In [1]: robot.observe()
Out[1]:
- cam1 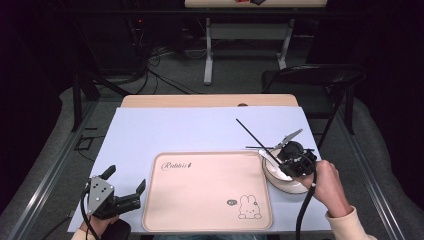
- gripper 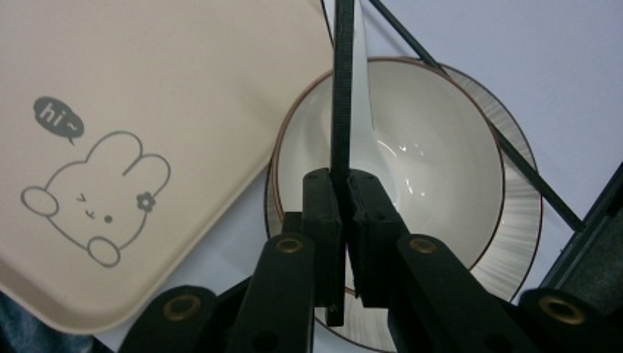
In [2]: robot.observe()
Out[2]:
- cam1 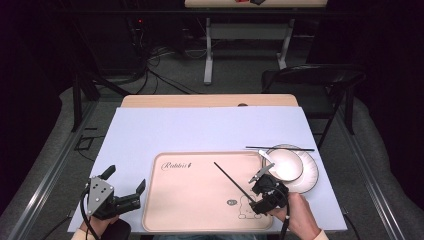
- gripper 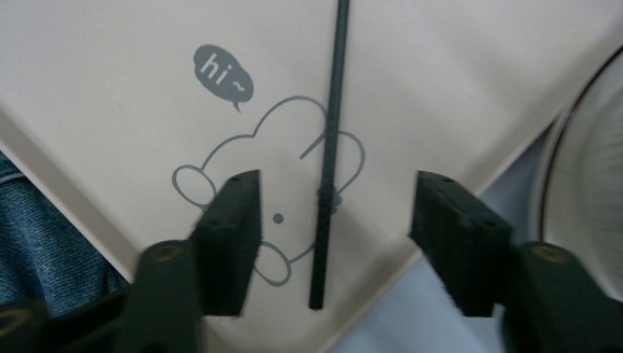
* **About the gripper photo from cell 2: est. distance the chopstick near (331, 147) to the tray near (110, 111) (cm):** 10
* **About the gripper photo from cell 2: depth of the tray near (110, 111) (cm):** 14
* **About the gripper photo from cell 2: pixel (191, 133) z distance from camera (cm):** 14
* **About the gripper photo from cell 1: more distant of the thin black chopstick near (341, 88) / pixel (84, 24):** pixel (84, 24)
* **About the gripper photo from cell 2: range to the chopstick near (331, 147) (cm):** 14
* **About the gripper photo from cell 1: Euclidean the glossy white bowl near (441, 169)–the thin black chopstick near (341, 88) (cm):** 13
